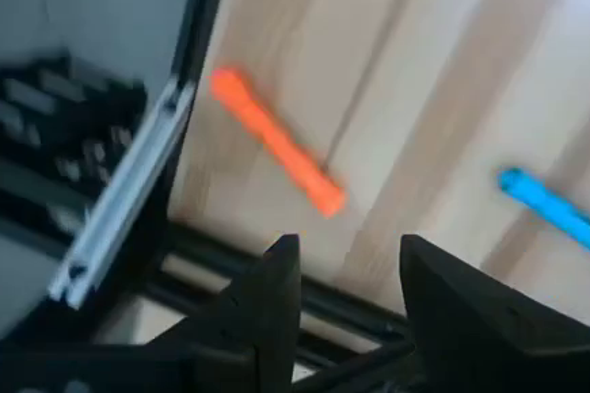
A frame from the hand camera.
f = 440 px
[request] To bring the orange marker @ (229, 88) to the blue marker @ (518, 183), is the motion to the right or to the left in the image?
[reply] Right
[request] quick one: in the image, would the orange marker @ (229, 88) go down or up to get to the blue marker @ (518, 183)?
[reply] Down
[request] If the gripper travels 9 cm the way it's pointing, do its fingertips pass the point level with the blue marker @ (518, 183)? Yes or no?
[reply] No
